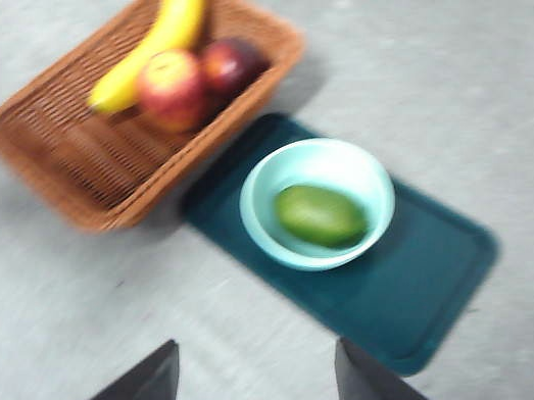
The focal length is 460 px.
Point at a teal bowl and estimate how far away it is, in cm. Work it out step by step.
Position in the image: (321, 162)
Edge pixels: (266, 253), (367, 153)
Size in the image = sqrt((367 - 266)**2 + (253 - 153)**2) = 142 px
Actual size ~ 12.5 cm
Distance from the camera = focal length * actual size / size in the image = 460 * 12.5 / 142 = 40.5 cm
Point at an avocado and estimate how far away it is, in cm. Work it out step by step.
Position in the image: (319, 214)
Edge pixels: (275, 206), (367, 227)
Size in the image = sqrt((367 - 275)**2 + (227 - 206)**2) = 94 px
Actual size ~ 8.1 cm
Distance from the camera = focal length * actual size / size in the image = 460 * 8.1 / 94 = 39.6 cm
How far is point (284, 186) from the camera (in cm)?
42.8
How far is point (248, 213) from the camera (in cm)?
38.9
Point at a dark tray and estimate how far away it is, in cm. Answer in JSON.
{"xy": [395, 300], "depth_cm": 39.7}
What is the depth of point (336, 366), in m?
0.118
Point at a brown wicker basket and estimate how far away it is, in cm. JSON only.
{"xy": [102, 168], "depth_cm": 48.1}
